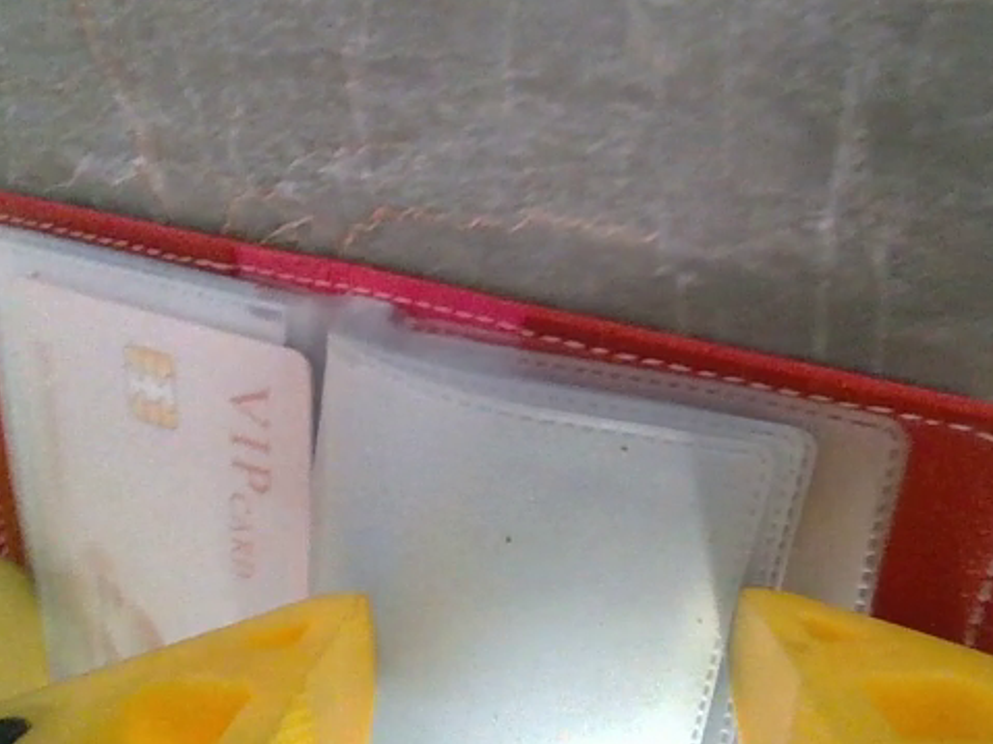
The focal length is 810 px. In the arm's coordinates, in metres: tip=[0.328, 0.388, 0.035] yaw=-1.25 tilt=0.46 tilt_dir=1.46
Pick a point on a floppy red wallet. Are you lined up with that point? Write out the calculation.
Floppy red wallet: pixel (965, 475)
Spot straight below the gripper: (550, 627)
Gap right in the image ≈ 0.041 m
Gap up in the image ≈ 0.021 m
Image right, in the arm's axes = (cos(yaw), sin(yaw)) = (cos(-1.25), sin(-1.25)) = (0.315, -0.949)
Image up, in the arm's axes = (-sin(yaw), cos(yaw)) = (0.949, 0.315)
Move = gap right × image right + gap up × image up = 0.041 × (0.315, -0.949) + 0.021 × (0.949, 0.315) = (0.033, -0.032) m
New position = tip + move = (0.328, 0.388) + (0.033, -0.032) = (0.361, 0.356) m
Distance to move = √(0.033² + (-0.032)²) = 0.046 m
Lined up (within 0.02 m)? 0.046 ≥ 0.02, so no
